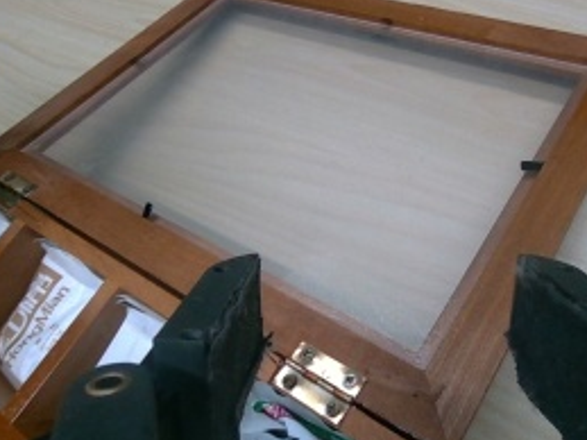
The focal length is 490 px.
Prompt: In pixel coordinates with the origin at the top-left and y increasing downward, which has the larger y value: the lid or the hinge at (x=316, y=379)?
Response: The hinge

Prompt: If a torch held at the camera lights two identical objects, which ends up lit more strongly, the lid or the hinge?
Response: The hinge

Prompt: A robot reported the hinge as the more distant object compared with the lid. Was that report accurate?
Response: No

